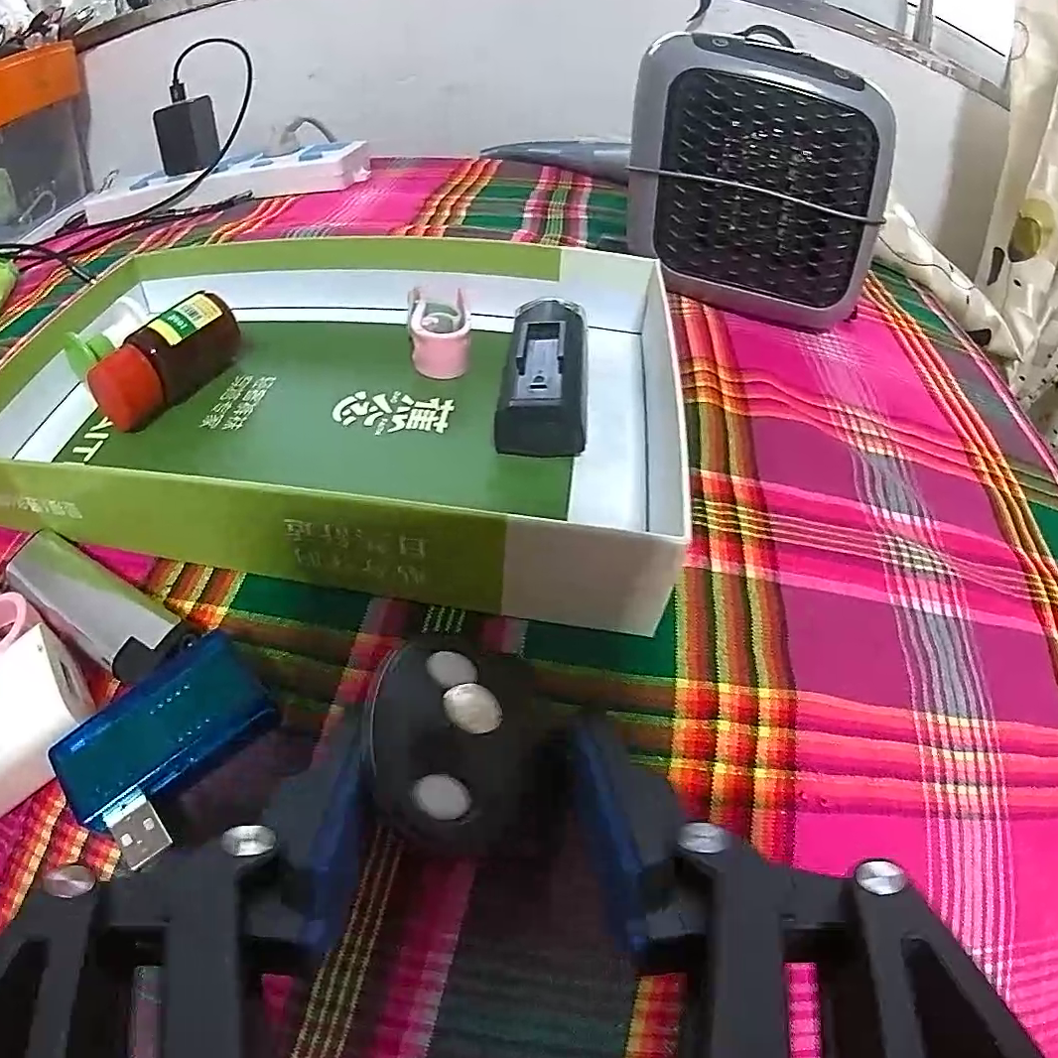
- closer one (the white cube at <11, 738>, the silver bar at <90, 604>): the white cube
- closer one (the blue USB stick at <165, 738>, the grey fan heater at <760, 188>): the blue USB stick
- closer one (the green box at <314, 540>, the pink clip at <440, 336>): the green box
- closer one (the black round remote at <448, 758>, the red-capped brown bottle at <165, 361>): the black round remote
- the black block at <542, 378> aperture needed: 2.5 cm
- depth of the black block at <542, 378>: 17.3 cm
